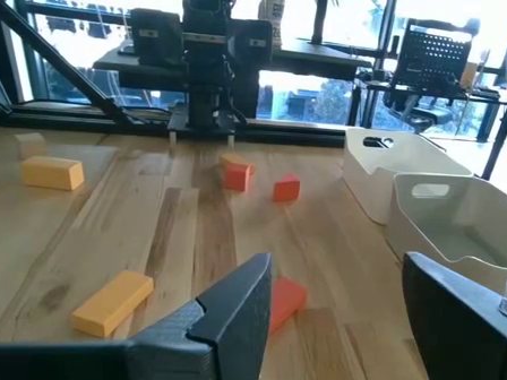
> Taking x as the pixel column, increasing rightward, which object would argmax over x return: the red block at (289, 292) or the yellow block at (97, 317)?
The red block.
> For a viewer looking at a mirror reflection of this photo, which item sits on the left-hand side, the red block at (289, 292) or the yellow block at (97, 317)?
The red block.
